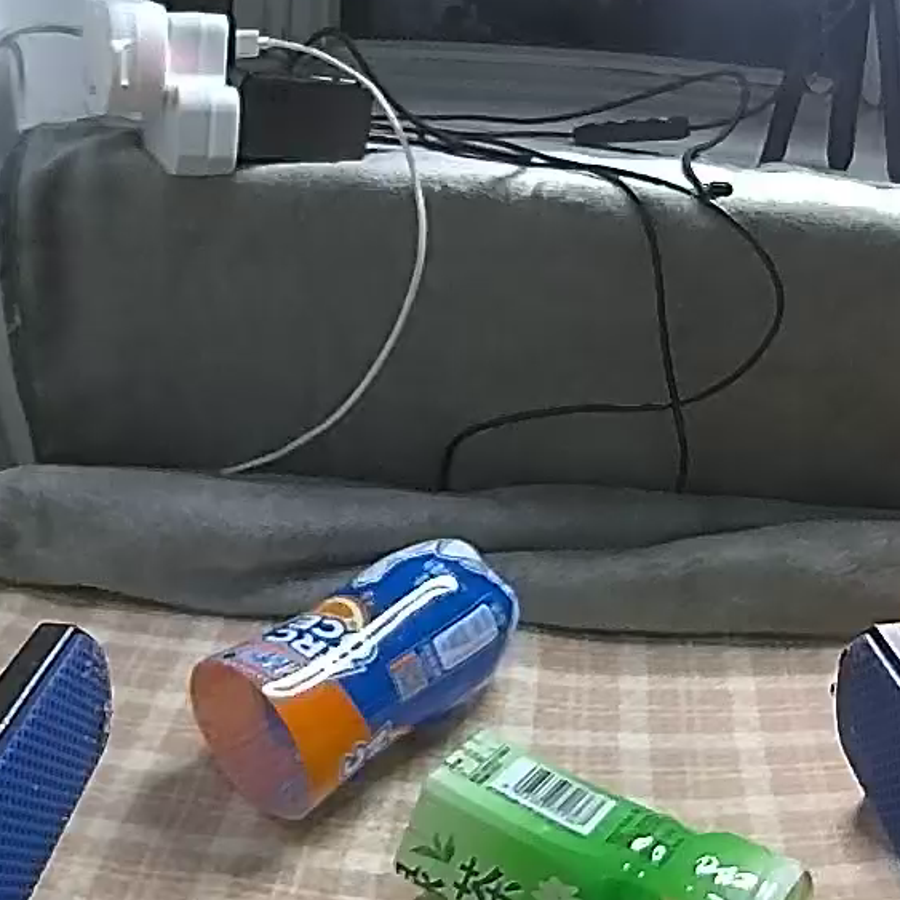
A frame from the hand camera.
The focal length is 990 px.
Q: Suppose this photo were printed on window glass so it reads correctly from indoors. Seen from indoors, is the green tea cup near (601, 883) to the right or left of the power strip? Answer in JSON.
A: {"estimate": "right"}
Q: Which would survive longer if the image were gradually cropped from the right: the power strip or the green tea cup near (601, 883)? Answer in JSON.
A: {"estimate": "the power strip"}
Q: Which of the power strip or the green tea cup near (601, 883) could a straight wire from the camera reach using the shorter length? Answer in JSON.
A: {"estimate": "the green tea cup"}
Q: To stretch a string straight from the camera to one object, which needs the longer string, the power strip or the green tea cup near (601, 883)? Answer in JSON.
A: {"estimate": "the power strip"}
